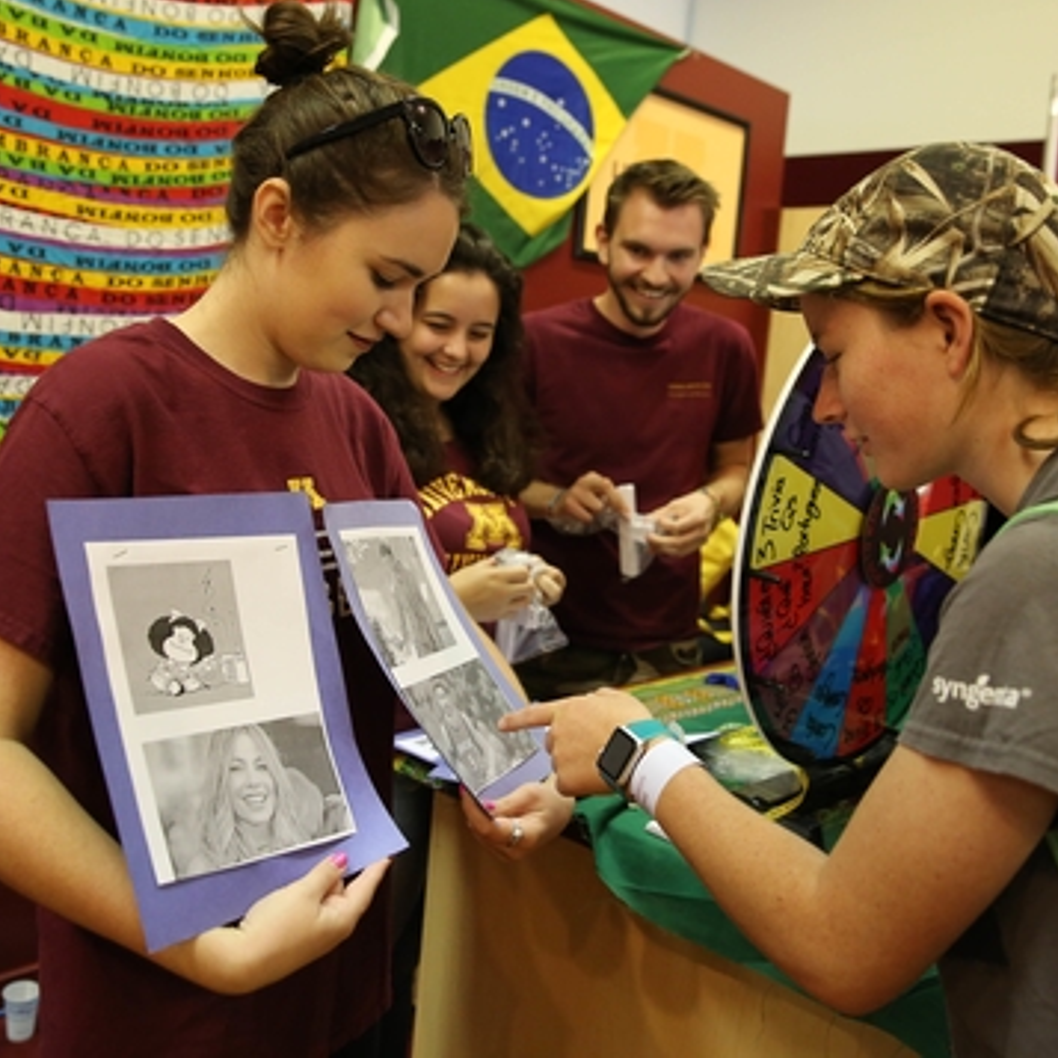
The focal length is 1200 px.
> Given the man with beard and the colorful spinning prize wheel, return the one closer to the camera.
The colorful spinning prize wheel is closer to the camera.
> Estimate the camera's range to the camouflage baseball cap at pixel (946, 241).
Estimated at 0.831 m.
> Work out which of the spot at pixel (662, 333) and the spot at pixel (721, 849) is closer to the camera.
It looks like the spot at pixel (721, 849) is nearer.
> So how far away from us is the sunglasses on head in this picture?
It's about 0.929 m away.
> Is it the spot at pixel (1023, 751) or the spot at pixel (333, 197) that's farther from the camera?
The spot at pixel (333, 197), it's more distant.
